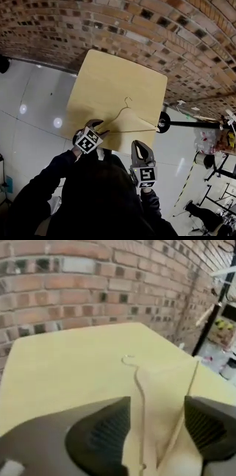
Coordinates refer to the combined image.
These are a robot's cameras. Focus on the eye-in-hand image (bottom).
The actual distance between the table near x=57, y=365 and the spot at pixel x=148, y=330 is close to 0.443 m.
The table near x=57, y=365 appears at a camera distance of 0.316 m.
Out of the spot at pixel x=148, y=330 and the spot at pixel x=173, y=305, the one further from the camera is the spot at pixel x=173, y=305.
As for the spot at pixel x=201, y=390 and the spot at pixel x=141, y=253, the farther away is the spot at pixel x=141, y=253.
Looking through the camera, the spot at pixel x=55, y=391 is about 0.251 m away.
The camera sees the spot at pixel x=140, y=433 at a depth of 0.187 m.
